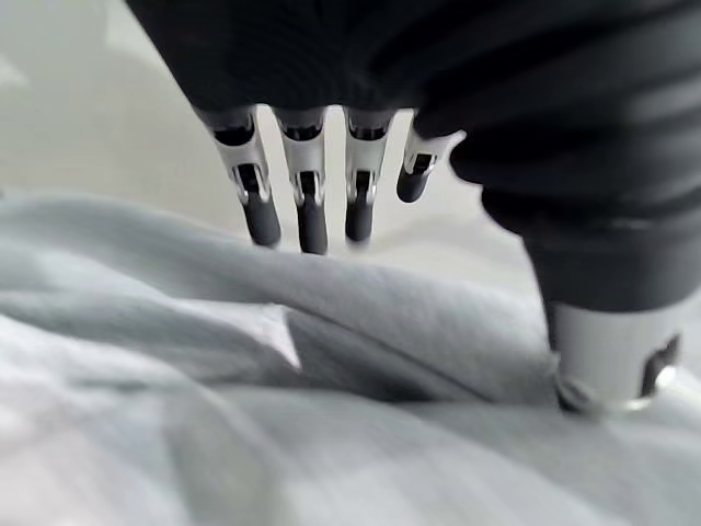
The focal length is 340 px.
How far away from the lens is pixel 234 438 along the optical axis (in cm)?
10.1

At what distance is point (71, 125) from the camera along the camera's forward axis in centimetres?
44.0

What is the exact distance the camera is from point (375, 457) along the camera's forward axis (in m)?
0.090

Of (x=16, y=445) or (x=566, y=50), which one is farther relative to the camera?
(x=16, y=445)

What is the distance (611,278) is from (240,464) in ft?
0.330

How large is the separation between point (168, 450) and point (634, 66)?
13.1 centimetres

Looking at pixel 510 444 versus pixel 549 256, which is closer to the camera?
pixel 549 256

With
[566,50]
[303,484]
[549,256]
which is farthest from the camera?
[303,484]

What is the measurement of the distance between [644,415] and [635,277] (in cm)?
7.3

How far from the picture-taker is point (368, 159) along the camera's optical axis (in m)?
0.170

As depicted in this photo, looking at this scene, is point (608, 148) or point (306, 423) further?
point (306, 423)

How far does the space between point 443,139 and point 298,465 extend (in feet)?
0.438

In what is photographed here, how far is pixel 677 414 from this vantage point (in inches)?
4.38

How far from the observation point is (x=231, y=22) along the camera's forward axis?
0.053 metres

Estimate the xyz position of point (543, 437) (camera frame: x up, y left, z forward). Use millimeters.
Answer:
(-44, -53, 98)

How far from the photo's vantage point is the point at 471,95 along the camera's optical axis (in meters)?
0.050

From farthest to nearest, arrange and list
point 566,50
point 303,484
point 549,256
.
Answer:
point 303,484 → point 549,256 → point 566,50

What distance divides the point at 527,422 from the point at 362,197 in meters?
0.115

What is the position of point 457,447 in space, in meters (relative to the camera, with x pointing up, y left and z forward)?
(-0.044, -0.027, 0.092)

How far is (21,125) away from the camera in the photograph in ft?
1.505

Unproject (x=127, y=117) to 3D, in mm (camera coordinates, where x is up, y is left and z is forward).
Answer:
(198, 277, 413)

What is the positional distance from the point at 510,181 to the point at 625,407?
0.084m

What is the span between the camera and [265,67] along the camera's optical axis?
0.062m
